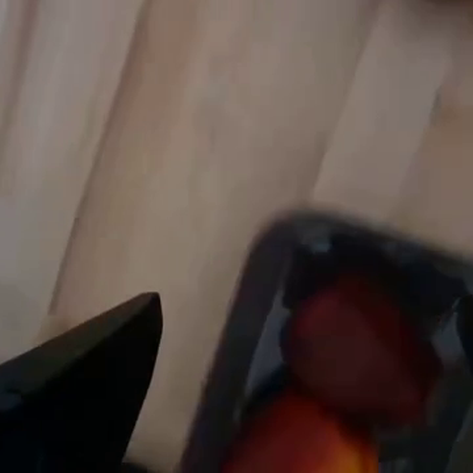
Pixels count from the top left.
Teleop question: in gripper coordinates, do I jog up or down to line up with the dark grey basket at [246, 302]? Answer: Down.
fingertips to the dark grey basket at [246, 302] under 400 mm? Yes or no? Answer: Yes.
